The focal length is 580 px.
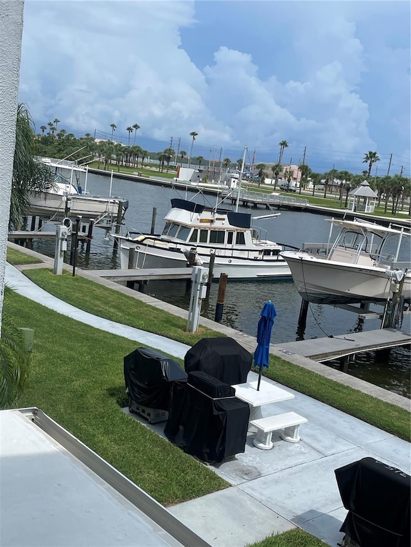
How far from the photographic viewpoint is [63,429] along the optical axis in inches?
164

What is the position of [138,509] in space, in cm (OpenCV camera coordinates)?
(-41, 143, 350)

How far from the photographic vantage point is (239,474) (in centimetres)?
747

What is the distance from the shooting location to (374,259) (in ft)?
79.6

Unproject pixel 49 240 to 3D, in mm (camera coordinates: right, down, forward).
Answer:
(-9537, -2045, 35344)

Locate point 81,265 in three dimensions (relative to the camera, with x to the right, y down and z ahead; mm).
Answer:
(-6499, -405, 30344)

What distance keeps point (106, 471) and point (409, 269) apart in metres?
23.6

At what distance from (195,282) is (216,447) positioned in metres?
6.61

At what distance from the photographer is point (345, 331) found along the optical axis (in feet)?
77.7

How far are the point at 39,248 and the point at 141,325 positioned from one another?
20.5 meters

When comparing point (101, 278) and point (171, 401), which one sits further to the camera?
point (101, 278)

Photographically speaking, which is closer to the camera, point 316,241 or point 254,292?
point 254,292

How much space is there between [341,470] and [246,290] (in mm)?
22670

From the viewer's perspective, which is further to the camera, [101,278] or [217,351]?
[101,278]

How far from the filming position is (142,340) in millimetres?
13125

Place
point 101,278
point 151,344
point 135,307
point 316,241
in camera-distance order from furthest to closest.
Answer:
point 316,241 > point 101,278 > point 135,307 > point 151,344

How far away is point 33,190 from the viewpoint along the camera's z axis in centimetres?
1549

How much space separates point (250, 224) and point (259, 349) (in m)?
20.9

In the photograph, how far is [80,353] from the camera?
11078 mm

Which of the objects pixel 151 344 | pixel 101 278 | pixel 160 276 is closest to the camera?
pixel 151 344

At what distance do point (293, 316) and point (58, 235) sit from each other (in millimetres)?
11413

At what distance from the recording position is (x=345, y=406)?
10383 mm

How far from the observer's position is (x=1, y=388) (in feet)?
21.2
